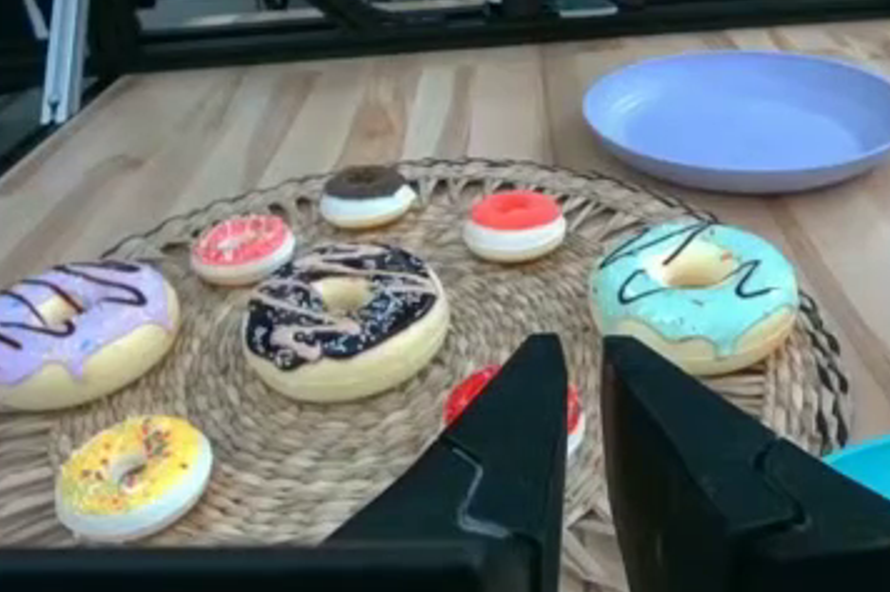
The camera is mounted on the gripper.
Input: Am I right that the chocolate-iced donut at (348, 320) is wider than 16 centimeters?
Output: no
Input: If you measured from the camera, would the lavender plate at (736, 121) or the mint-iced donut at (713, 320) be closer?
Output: the mint-iced donut
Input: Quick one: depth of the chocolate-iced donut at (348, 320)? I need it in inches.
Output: 12 inches
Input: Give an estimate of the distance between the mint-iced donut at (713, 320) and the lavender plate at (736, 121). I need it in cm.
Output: 27 centimeters
